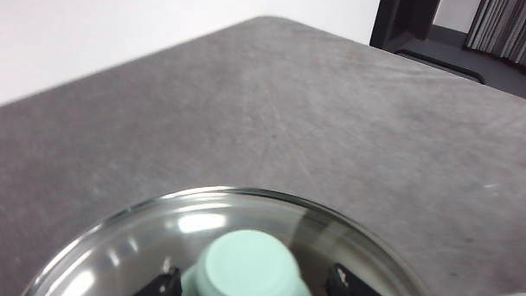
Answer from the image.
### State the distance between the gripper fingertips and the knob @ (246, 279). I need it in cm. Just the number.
1.2

